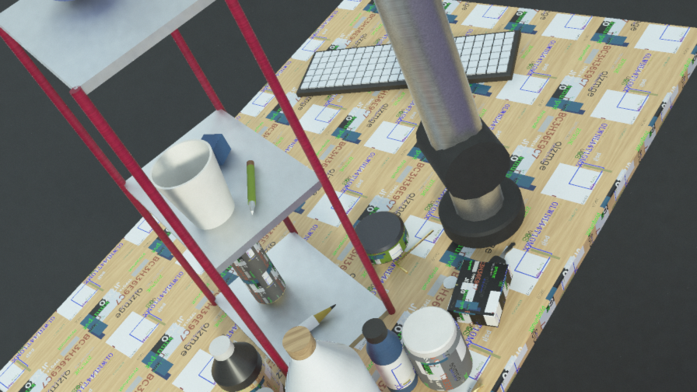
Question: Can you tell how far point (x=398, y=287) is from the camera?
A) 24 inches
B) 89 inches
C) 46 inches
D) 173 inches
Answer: C) 46 inches

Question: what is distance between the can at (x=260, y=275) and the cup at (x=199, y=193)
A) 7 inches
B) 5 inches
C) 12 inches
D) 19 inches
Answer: C) 12 inches

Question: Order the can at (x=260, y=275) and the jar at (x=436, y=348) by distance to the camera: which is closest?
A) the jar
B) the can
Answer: A) the jar

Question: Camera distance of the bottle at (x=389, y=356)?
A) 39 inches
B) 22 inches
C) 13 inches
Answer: A) 39 inches

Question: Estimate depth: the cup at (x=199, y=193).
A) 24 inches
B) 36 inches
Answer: B) 36 inches

